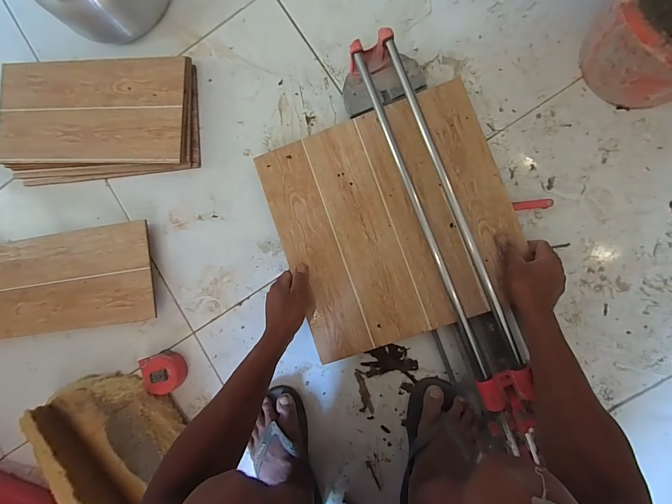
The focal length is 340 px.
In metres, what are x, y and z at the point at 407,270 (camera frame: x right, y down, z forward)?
(0.124, 0.032, 0.583)

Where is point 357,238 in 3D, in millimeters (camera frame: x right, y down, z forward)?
(38, -24, 592)

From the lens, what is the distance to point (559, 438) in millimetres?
411

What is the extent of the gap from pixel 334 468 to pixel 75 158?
2.579 ft

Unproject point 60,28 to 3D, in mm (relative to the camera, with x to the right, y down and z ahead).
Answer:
(-614, -498, 747)

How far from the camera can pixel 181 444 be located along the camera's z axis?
16.79 inches

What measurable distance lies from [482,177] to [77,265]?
794 mm

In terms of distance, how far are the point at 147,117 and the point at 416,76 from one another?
19.98 inches

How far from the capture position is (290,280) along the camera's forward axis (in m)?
0.585

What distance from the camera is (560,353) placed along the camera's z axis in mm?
458

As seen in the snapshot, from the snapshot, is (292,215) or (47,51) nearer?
(292,215)

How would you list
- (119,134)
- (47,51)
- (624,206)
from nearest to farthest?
(624,206), (119,134), (47,51)

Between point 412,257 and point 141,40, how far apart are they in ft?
2.390

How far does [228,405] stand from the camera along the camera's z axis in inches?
18.31

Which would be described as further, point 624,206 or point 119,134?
point 119,134

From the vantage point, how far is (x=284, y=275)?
1.945ft

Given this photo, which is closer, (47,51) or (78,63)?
(78,63)

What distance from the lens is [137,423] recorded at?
0.595 meters

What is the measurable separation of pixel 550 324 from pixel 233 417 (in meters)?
0.471

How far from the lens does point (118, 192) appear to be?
0.694 meters

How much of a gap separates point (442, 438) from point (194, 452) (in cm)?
39.1

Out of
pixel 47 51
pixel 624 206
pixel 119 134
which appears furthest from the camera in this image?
pixel 47 51

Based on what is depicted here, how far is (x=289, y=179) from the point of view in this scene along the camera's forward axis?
0.615 meters
